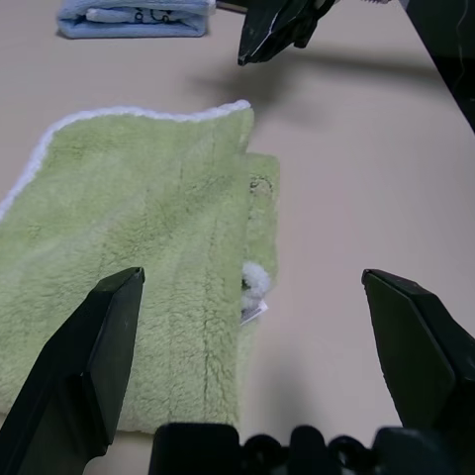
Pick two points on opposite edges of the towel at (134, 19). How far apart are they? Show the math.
Actual size ≈ 16.9 cm
Opposite edges: (57, 19), (207, 19)
Size in the image = 207 - 57 = 150 px
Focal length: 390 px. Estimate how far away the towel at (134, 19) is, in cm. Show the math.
Depth = focal length · actual size / size in the image = 390 · 16.9 / 150 = 43.9 cm
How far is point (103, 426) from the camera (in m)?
0.084
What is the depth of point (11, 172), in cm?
28.5
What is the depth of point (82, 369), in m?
0.075
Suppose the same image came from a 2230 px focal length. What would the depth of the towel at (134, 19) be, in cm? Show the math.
Depth = focal length · actual size / size in the image = 2230 · 16.9 / 150 = 251.2 cm
